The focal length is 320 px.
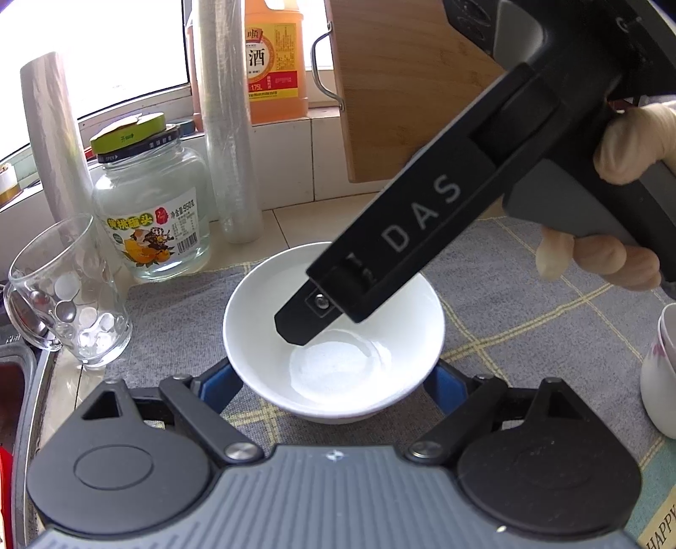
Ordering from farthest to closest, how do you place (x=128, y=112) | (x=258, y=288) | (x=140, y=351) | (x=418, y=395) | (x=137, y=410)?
1. (x=128, y=112)
2. (x=140, y=351)
3. (x=418, y=395)
4. (x=258, y=288)
5. (x=137, y=410)

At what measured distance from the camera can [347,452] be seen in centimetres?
6.1

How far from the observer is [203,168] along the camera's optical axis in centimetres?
25.7

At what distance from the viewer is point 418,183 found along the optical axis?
67 mm

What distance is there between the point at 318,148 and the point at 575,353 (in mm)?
335

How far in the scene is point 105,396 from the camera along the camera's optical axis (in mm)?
74

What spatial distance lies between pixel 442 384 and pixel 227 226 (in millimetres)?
261

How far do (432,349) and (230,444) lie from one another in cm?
8.9

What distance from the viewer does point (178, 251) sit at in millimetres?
255

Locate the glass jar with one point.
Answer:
(152, 211)

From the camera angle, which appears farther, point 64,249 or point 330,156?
point 330,156

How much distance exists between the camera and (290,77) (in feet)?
0.943

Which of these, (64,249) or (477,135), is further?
(64,249)

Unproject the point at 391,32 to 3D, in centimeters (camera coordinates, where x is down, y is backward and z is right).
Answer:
(-26.2, -24.9, 5.9)

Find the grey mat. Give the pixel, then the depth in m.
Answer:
(528, 270), 0.271 m

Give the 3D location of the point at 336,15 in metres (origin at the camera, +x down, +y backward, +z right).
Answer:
(-0.260, -0.224, 0.001)

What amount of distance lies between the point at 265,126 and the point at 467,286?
0.857 feet

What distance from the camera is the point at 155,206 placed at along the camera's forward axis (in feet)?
0.718

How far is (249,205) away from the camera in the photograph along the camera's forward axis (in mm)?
302
